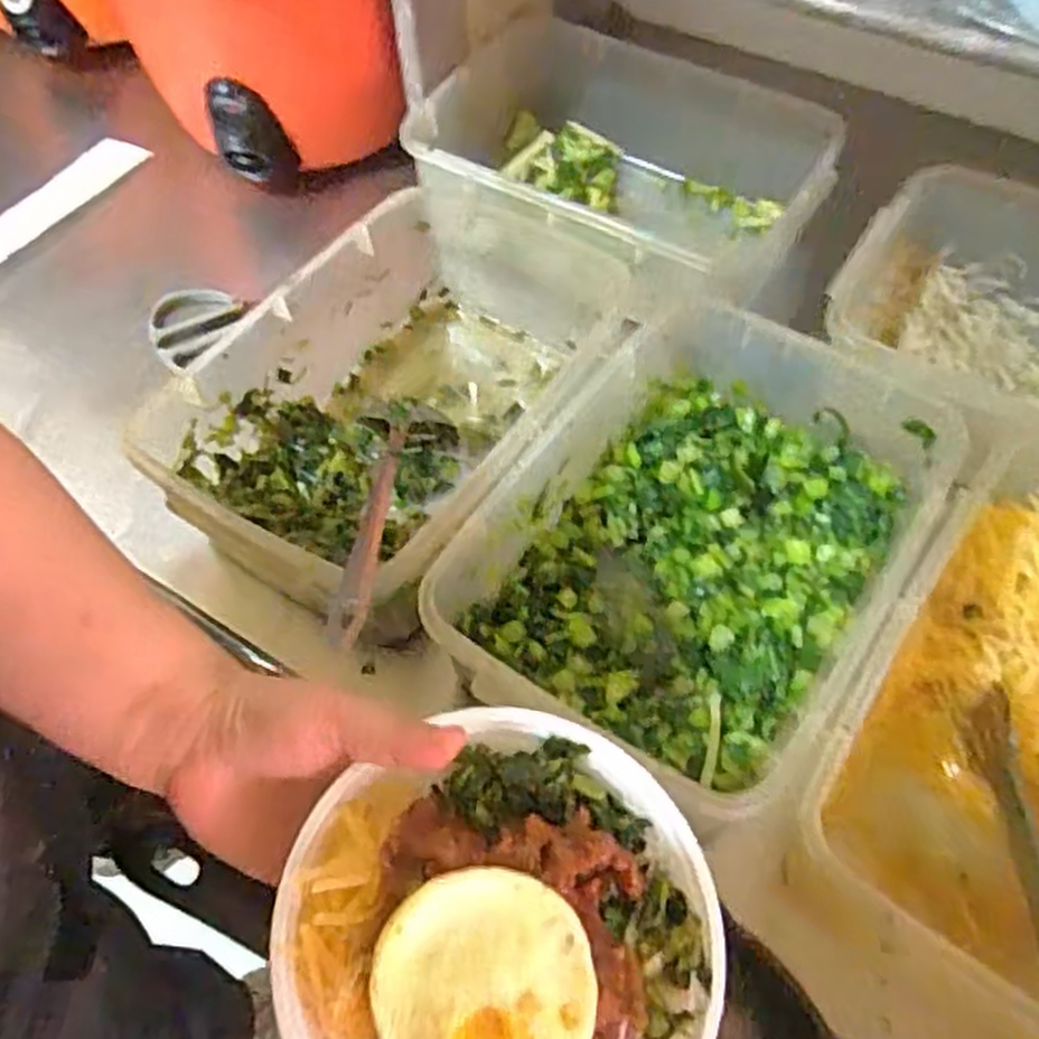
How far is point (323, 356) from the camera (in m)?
0.540
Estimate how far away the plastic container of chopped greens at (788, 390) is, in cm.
51.8
